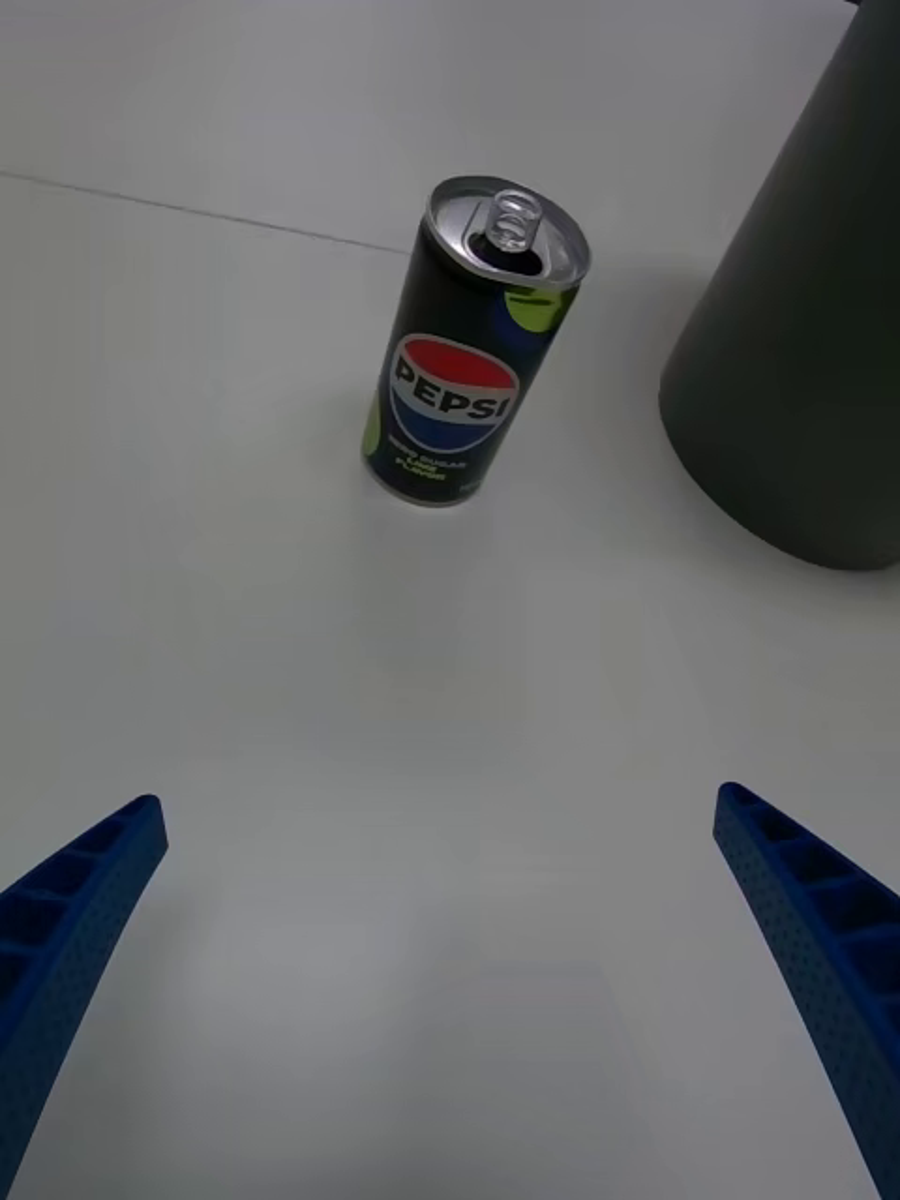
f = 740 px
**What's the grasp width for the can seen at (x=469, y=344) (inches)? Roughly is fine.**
2 inches.

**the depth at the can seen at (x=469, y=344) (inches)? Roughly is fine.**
9 inches.

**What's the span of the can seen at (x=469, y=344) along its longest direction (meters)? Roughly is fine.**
0.12 meters.

